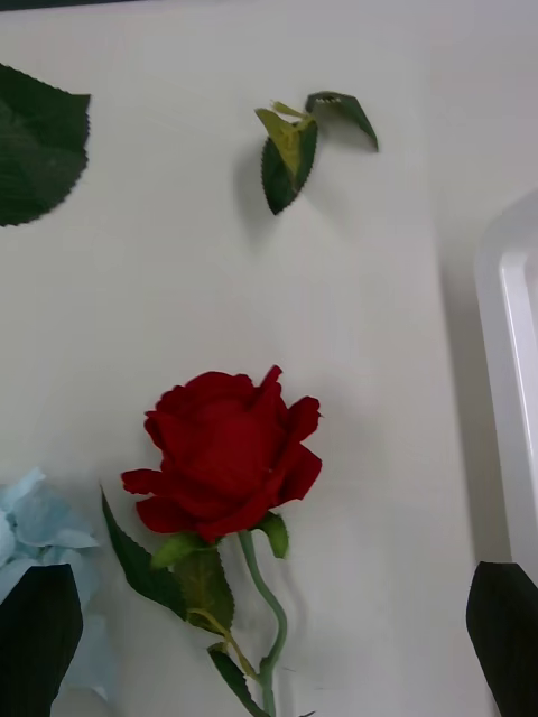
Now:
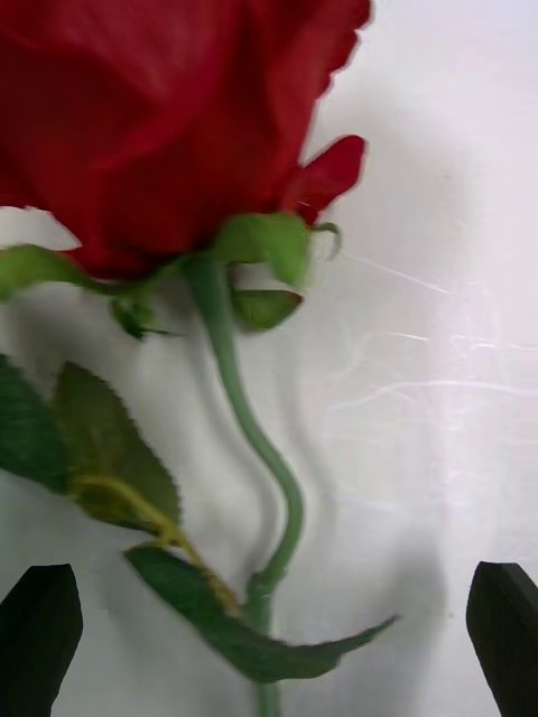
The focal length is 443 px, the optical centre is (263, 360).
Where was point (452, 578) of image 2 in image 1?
[334, 588]
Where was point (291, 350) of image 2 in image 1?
hidden
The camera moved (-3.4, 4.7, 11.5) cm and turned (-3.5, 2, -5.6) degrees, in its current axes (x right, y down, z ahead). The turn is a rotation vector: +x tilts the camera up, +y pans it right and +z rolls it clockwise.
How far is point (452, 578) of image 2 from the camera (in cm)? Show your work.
In image 1: (334, 588)
Lens distortion: small
Without the rotation = (334, 588) rotated by (3.5, -2, 5.6) degrees = (296, 559)
Parallax in x = 296 - 452 = -156 px
Pixels from centre = 296 - 263 = 33 px
Depth = (focal length * move right - pixels from centre * move ahead) / parallax = (443 * (-3.4) - 33 * 11.5) / (-156) = (-1506.2 - 379.5) / (-156) = -1885.7 / (-156) = 12.1 cm
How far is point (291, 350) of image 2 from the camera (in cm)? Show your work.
In image 1: hidden, so can't triangulate
Depth by eye ≈ 12.3 cm
